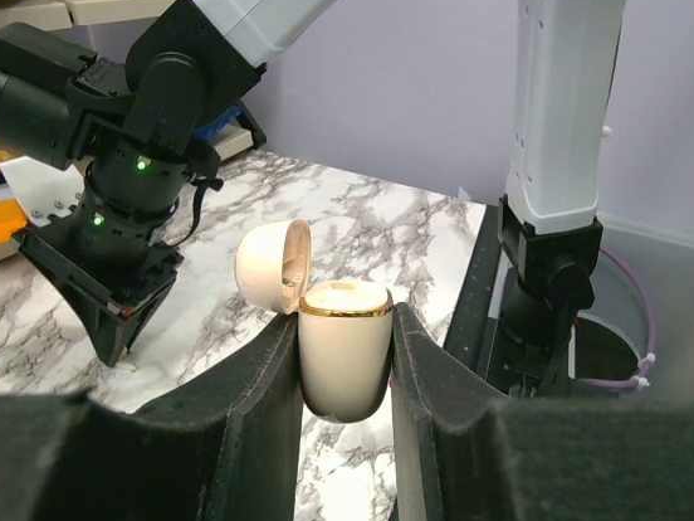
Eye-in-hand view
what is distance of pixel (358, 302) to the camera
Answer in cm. About 11.3 centimetres from the camera.
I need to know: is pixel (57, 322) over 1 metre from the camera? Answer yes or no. no
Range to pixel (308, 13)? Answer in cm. Estimated at 26.8 centimetres.
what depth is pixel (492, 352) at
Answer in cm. About 45.6 centimetres from the camera.
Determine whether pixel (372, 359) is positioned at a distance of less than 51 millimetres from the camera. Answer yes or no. no
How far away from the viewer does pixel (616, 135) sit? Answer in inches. I'd estimate 24.5 inches.
